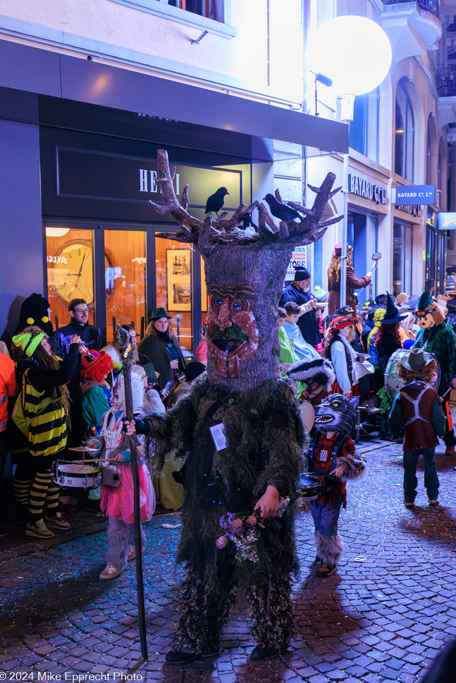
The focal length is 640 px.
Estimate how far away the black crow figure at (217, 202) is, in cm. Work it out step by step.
Edges: (225, 187), (205, 213)
Physical size ≈ 19.1 cm
Apparent size = sqrt((225 - 205)^2 + (213 - 187)^2) = 33 px
Distance = focal length * physical size / apparent size = 640 * 19.1 / 33 = 370.4 cm
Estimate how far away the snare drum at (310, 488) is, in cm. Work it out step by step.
Edges: (310, 473), (310, 500)
Physical size ≈ 17.8 cm
Apparent size = 500 - 473 = 27 px
Distance = focal length * physical size / apparent size = 640 * 17.8 / 27 = 421.9 cm
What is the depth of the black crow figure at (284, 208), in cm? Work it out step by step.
Edges: (265, 196), (302, 220)
Physical size ≈ 25.1 cm
Apparent size = sqrt((302 - 265)^2 + (220 - 196)^2) = 44 px
Distance = focal length * physical size / apparent size = 640 * 25.1 / 44 = 365.1 cm
